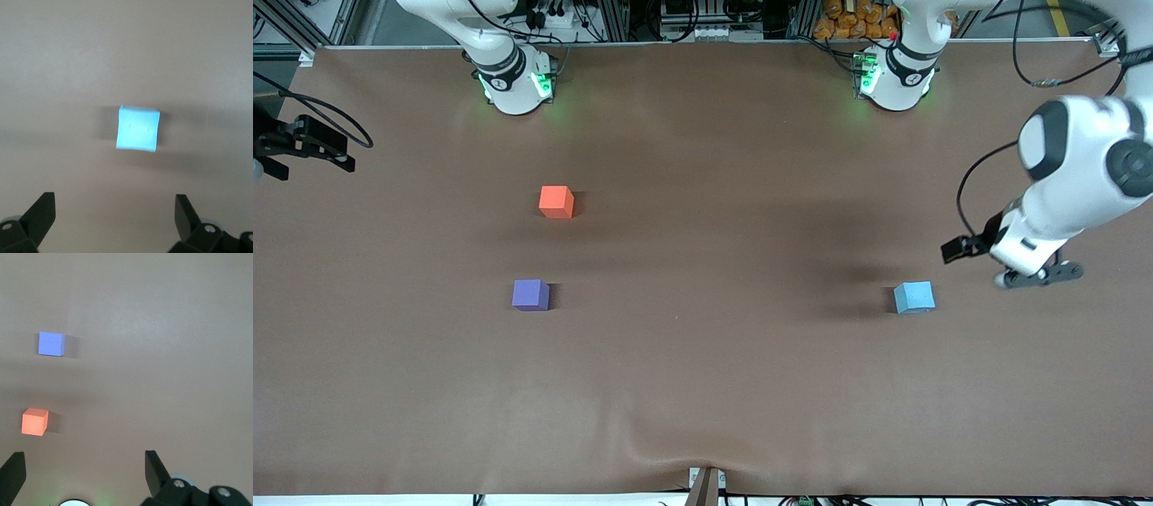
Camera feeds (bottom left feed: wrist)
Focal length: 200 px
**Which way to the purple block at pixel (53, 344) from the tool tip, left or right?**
left

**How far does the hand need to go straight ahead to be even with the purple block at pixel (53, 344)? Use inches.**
16 inches

